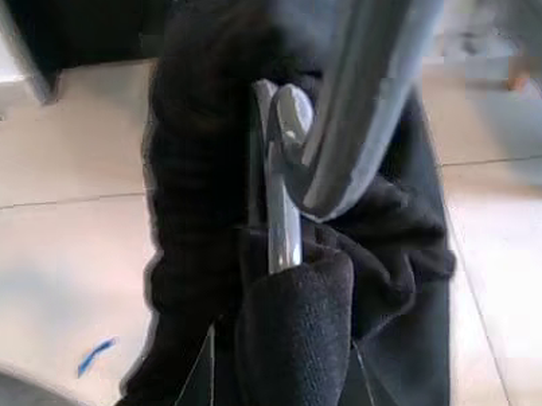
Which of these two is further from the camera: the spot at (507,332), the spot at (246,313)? The spot at (507,332).
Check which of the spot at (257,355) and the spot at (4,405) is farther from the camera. The spot at (4,405).
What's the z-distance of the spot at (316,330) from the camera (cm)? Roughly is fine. 7 centimetres.
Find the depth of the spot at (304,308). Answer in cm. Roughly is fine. 8 centimetres.
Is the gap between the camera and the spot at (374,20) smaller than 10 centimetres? Yes.
